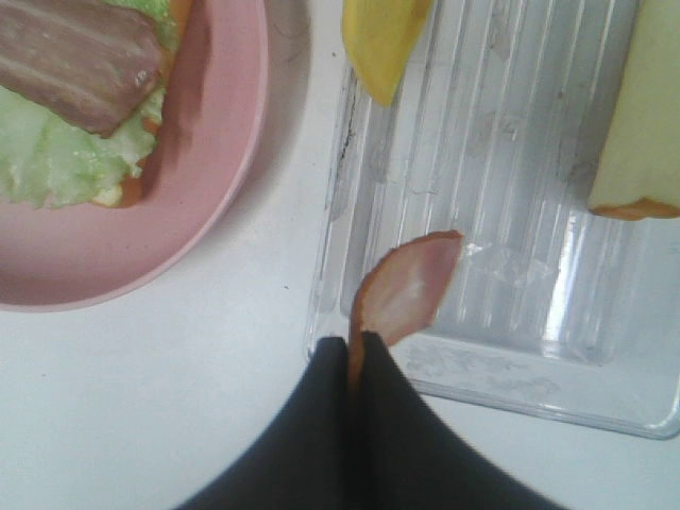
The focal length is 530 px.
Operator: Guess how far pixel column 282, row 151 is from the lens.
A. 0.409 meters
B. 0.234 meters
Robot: B
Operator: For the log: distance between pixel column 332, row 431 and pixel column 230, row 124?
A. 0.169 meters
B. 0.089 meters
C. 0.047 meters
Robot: A
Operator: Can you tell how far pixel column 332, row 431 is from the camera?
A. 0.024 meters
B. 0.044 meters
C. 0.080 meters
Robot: C
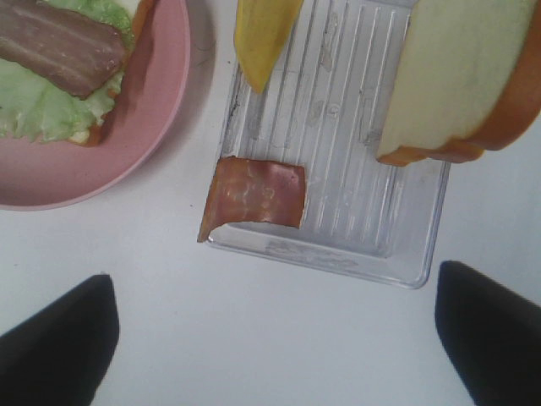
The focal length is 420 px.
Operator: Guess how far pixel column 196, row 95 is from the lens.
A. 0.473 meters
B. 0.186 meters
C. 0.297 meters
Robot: C
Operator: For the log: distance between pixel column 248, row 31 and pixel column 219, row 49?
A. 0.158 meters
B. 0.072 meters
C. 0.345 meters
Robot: B
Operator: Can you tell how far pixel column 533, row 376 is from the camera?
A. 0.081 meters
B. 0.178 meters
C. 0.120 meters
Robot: A
